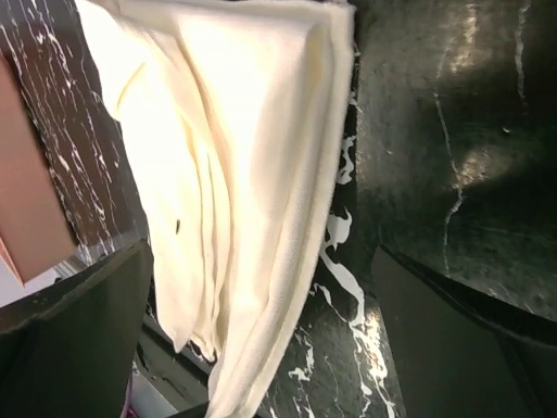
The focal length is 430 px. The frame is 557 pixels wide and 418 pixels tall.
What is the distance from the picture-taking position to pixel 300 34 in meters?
0.13

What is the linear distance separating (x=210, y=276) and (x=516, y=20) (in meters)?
0.20

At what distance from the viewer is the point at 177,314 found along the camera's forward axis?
11.88 inches

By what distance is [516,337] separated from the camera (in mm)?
69

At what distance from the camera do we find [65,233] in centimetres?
58.0

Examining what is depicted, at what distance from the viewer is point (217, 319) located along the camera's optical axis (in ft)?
0.91

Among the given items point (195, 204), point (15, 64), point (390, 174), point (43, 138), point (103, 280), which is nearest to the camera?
point (103, 280)

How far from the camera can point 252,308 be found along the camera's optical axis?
193 millimetres

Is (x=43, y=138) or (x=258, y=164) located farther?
(x=43, y=138)

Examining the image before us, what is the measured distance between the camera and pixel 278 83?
143 millimetres

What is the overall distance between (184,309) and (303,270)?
134mm

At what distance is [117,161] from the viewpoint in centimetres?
34.6

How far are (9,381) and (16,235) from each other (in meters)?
0.54

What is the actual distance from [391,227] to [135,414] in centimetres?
86.4

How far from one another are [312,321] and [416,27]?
164mm

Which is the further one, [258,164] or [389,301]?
[258,164]

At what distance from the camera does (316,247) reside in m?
0.19

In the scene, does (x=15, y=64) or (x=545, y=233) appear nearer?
(x=545, y=233)

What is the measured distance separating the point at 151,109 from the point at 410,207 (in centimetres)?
13.5

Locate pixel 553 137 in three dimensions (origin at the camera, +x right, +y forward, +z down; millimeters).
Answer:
(73, 113, -19)

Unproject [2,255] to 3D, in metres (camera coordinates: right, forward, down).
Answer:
(-0.410, 0.614, 0.070)

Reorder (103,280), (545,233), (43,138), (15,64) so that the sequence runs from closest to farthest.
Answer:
(103,280)
(545,233)
(15,64)
(43,138)

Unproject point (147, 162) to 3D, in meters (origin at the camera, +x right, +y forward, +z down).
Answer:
(-0.077, 0.246, -0.027)
